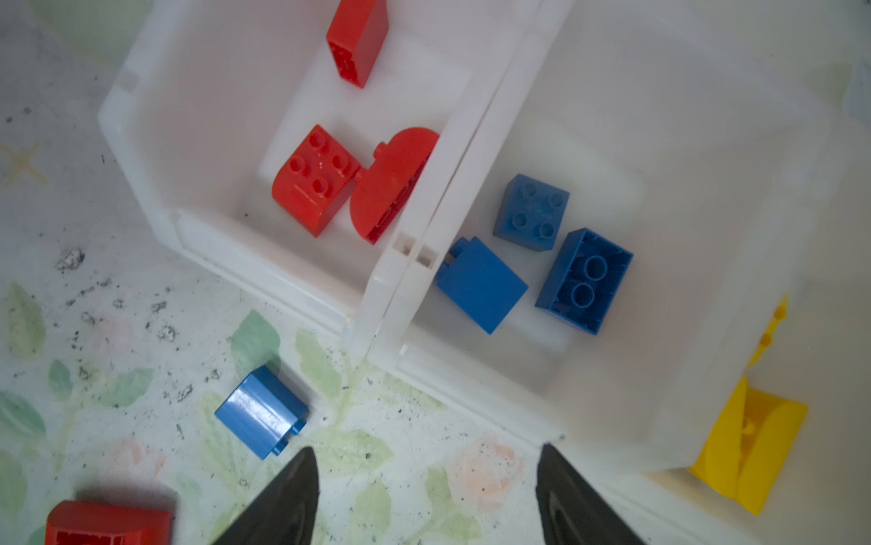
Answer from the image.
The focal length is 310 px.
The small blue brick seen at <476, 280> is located 8.7 centimeters from the end effector's fingertips.
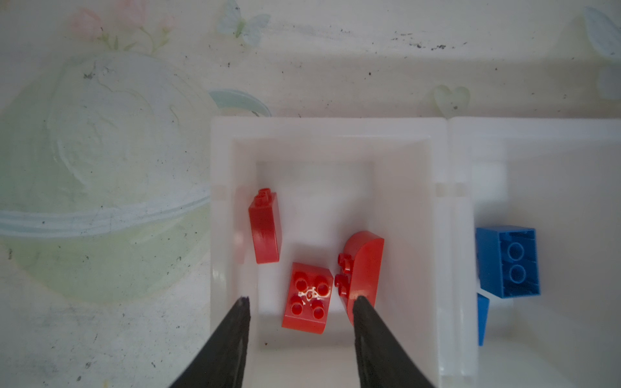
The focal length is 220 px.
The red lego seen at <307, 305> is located 7.4 centimeters from the end effector's fingertips.
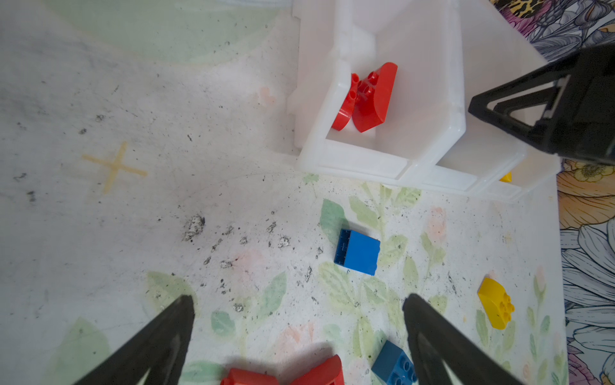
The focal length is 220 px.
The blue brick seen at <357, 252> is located 11.1 centimeters from the end effector's fingertips.
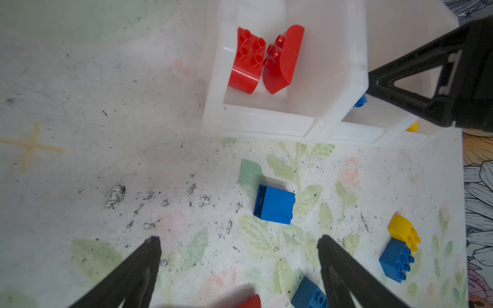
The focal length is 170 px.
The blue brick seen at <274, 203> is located 8.4 centimeters from the end effector's fingertips.
